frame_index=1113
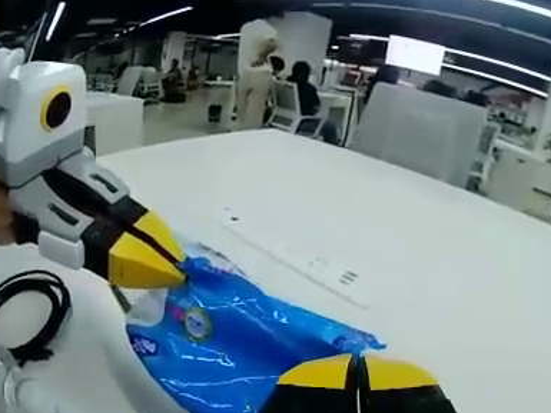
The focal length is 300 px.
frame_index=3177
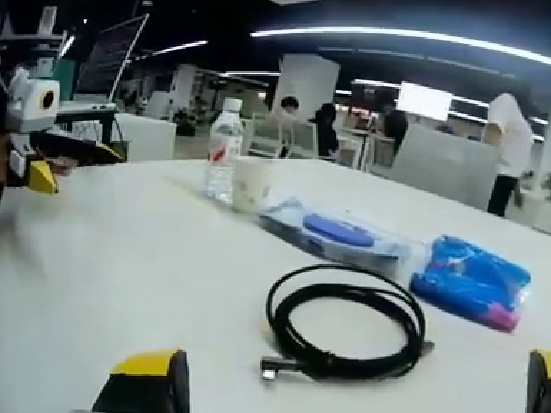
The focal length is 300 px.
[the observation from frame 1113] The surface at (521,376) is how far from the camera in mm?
approximately 185 mm
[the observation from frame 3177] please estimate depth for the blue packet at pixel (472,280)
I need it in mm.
approximately 276 mm
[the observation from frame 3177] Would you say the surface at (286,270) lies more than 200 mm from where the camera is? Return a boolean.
true
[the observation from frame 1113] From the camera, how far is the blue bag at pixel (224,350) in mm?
approximately 136 mm
